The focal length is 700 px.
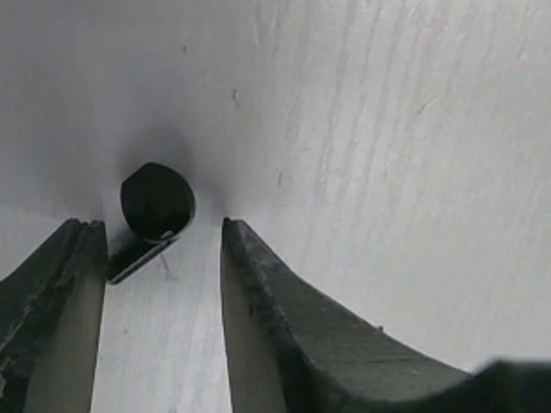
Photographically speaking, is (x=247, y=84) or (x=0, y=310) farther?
(x=247, y=84)

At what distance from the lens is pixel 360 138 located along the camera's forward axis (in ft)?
0.490

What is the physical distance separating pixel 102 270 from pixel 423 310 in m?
0.079

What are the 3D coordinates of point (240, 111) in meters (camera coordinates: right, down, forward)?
(-0.007, -0.019, 0.142)

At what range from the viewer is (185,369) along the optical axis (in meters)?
0.180

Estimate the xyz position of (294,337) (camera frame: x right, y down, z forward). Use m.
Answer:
(0.002, 0.015, 0.085)

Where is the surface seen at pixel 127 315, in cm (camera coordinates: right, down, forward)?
(-3.6, 2.6, 16.8)

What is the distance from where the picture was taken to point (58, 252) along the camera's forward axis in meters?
0.114

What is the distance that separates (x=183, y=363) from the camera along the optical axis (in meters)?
0.179

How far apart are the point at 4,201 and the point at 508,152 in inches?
4.25

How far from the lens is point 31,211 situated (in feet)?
0.489

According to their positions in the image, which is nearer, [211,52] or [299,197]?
[211,52]

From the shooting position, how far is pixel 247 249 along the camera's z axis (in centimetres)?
12.2

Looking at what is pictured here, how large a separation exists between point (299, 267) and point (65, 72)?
0.070m

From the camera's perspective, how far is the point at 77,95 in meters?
0.136

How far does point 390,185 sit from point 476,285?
0.037m

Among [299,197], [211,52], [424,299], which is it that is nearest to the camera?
[211,52]

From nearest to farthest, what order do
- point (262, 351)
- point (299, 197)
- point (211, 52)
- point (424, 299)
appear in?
point (262, 351) < point (211, 52) < point (299, 197) < point (424, 299)

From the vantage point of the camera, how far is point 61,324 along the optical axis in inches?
3.47

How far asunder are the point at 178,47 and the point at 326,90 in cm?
3.1

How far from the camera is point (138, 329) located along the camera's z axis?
17.1 centimetres

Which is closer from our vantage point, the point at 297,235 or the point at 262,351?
the point at 262,351
